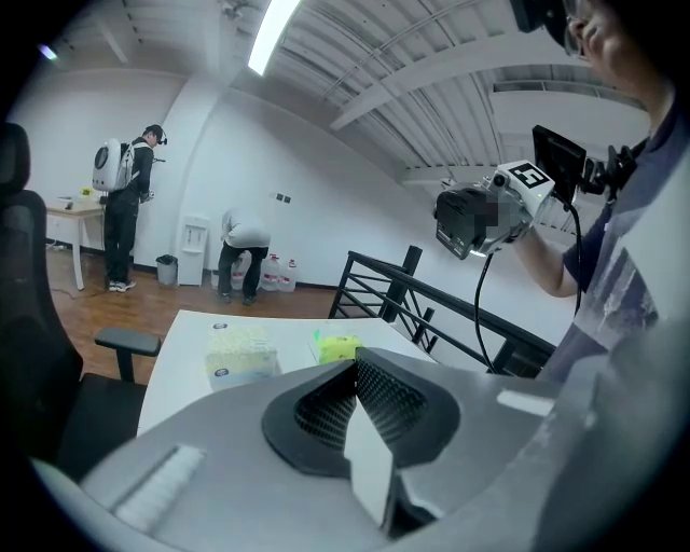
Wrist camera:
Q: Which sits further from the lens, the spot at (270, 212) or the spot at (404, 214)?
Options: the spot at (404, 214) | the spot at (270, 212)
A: the spot at (404, 214)
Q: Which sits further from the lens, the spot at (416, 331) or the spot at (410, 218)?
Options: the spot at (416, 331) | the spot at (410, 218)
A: the spot at (410, 218)
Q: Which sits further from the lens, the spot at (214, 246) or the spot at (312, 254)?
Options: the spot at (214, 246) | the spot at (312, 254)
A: the spot at (312, 254)
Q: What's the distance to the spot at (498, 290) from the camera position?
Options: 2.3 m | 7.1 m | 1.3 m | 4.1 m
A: 2.3 m
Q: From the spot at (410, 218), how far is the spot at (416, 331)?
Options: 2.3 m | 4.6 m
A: 2.3 m
